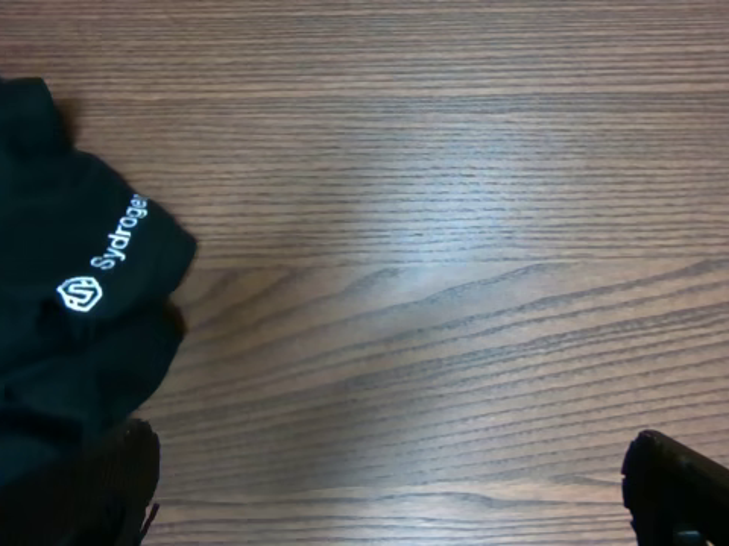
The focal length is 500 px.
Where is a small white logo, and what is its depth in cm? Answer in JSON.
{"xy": [81, 290], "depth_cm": 21.4}
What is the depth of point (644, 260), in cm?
27.4
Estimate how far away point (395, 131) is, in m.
0.26
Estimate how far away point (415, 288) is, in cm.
26.5
